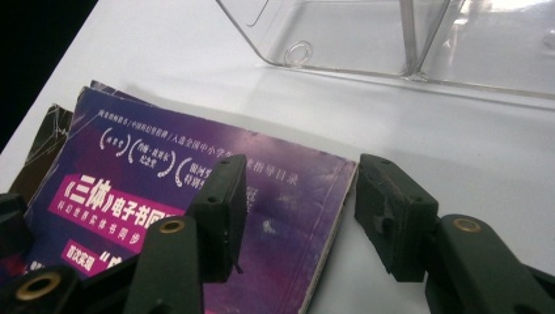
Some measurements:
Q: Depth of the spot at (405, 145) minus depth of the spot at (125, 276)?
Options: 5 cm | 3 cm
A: 5 cm
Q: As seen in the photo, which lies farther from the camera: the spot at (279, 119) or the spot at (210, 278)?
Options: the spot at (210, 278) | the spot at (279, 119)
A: the spot at (279, 119)
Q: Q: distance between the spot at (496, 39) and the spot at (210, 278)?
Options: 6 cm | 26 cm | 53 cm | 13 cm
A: 13 cm
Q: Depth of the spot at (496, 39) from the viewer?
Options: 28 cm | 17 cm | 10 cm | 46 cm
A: 10 cm
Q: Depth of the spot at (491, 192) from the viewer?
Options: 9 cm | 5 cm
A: 9 cm
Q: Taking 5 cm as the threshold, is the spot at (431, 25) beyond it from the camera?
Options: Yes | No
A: Yes
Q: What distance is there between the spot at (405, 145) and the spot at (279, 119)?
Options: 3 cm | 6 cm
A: 6 cm
